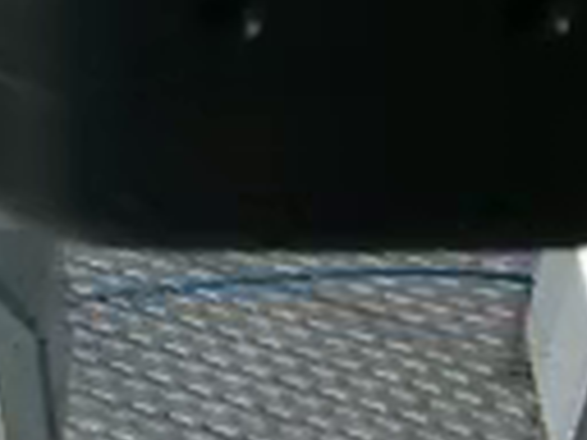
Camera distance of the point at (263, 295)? roughly 702 millimetres
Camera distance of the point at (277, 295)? roughly 703 millimetres
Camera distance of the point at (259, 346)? roughly 678 millimetres
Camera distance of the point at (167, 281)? roughly 706 millimetres
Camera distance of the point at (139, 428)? roughly 636 millimetres
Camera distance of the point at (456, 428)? roughly 646 millimetres
